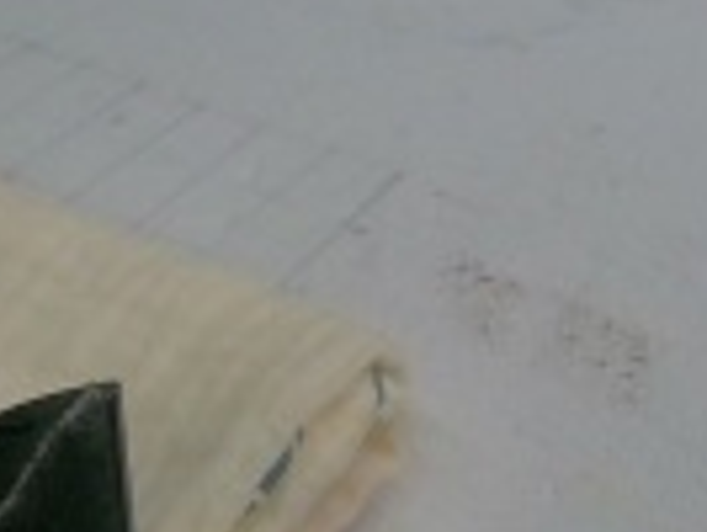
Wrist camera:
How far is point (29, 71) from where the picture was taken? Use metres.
The depth is 0.315 m.
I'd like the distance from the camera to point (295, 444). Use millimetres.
It's roughly 181 mm from the lens.
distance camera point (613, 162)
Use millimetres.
Its depth is about 275 mm.
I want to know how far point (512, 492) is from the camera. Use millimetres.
It's 196 mm away.
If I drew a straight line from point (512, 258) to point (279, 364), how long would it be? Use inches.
It comes to 2.9 in.
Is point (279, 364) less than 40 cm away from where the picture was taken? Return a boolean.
True
